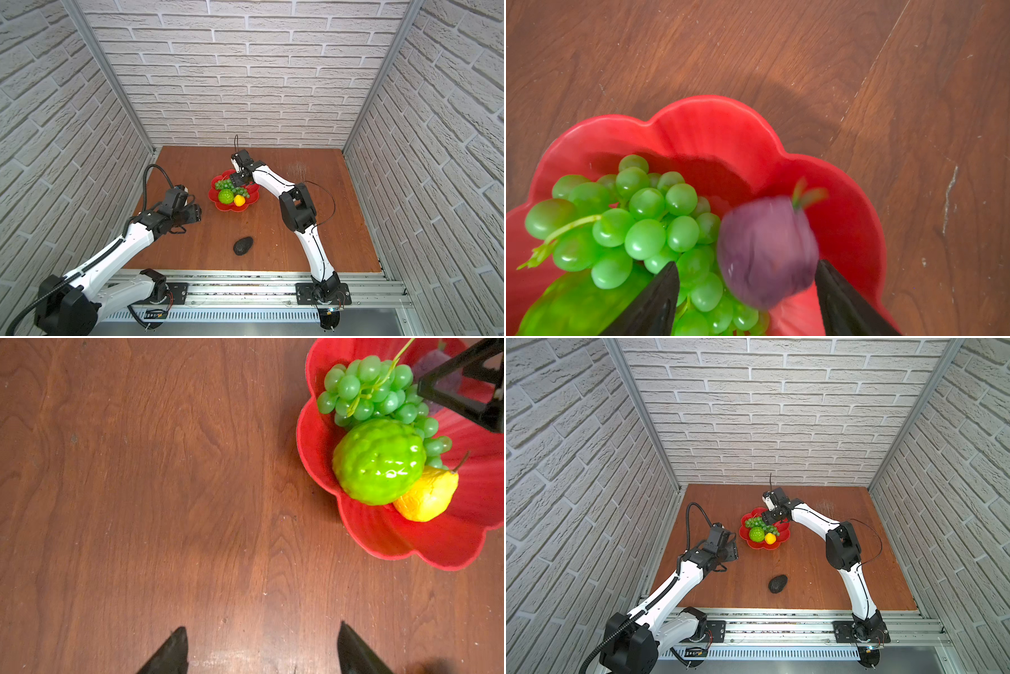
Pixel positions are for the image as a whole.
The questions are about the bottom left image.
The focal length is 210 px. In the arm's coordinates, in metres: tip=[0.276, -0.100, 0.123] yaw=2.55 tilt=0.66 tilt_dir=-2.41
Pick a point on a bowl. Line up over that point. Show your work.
Bowl: pixel (475, 521)
Going straight down, the gripper lands at: (240, 591)
Offset right in the picture ≈ 0.236 m
Offset up in the picture ≈ 0.063 m
Picture right, in the arm's axes = (cos(yaw), sin(yaw)) = (cos(2.55), sin(2.55)) = (-0.830, 0.558)
Picture up, in the arm's axes = (-sin(yaw), cos(yaw)) = (-0.558, -0.830)
Move = offset right × picture right + offset up × picture up = 0.236 × (-0.830, 0.558) + 0.063 × (-0.558, -0.830) = (-0.231, 0.079) m
Goal = tip + move = (0.276, -0.100) + (-0.231, 0.079) = (0.045, -0.021) m
Distance to move = √((-0.231)² + 0.079²) = 0.244 m
Lined up before the move (within 0.02 m)? 0.244 ≥ 0.02, so no
